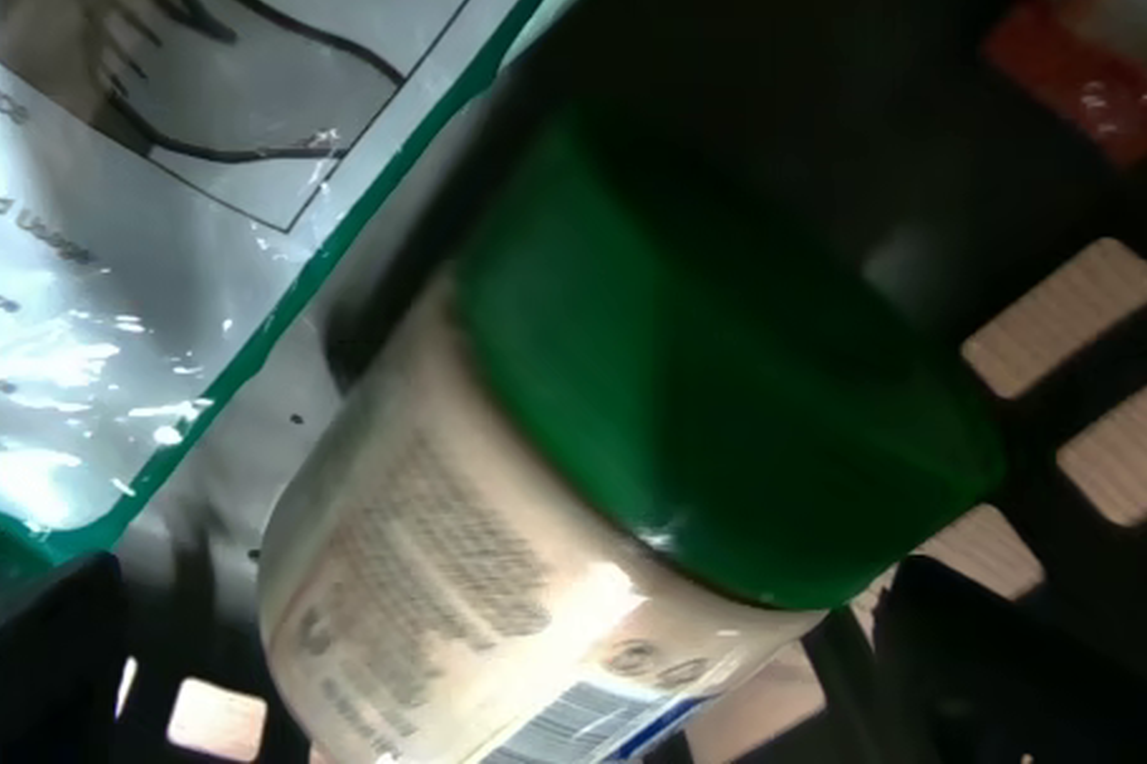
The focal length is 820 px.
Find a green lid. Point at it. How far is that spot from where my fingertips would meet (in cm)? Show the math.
Where the fingertips would meet: pixel (490, 601), depth ≈ 9.5 cm
Green lid: pixel (719, 384), depth ≈ 7.7 cm
Ahead = object depth − fingertip depth = 7.7 − 9.5 = -1.8 cm
Right of the fingertips ≈ 2.2 cm
Down from the fingertips ≈ -2.7 cm
Distance = √(ahead² + right² + down²) = √((-1.8)² + 2.2² + (-2.7)²) = 3.9 cm
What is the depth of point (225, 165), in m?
0.089
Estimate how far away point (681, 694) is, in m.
0.088
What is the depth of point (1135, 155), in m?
0.115
